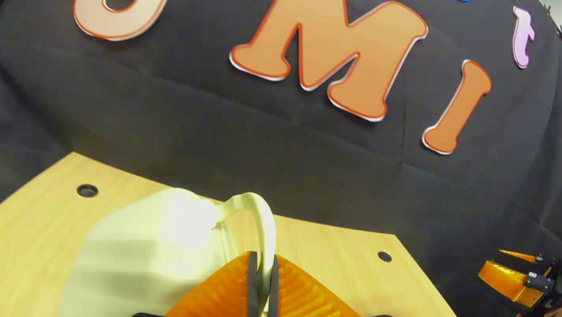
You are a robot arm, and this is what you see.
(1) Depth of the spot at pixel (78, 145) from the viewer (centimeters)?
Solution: 59.8 cm
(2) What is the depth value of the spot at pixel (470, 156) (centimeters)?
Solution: 60.0 cm
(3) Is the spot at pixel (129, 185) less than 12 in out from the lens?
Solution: no
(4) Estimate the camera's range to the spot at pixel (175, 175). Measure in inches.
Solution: 25.1 in
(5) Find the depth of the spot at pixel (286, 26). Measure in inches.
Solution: 17.0 in
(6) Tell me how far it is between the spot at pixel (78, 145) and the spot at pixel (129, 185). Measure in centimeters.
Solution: 23.8 cm
